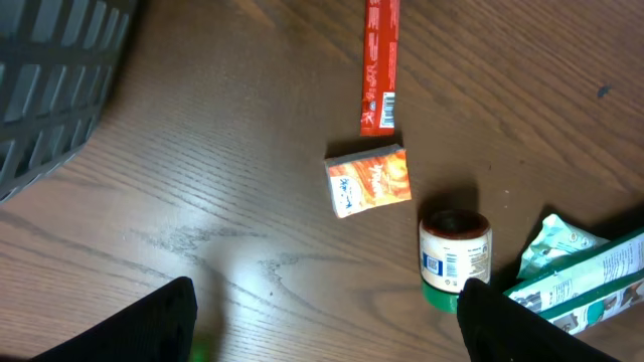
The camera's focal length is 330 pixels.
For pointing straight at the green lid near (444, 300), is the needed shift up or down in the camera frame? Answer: Go down to aim at the green lid near (444, 300).
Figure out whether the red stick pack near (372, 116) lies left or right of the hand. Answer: I'm going with right.
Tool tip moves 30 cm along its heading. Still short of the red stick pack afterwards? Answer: nope
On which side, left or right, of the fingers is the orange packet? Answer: Right, that's it.
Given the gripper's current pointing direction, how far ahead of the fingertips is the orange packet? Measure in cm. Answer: Approximately 19.5 cm.
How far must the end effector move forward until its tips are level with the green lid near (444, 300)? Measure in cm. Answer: 16.4 cm from the fingertips.
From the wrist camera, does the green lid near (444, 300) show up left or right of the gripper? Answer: The answer is right.
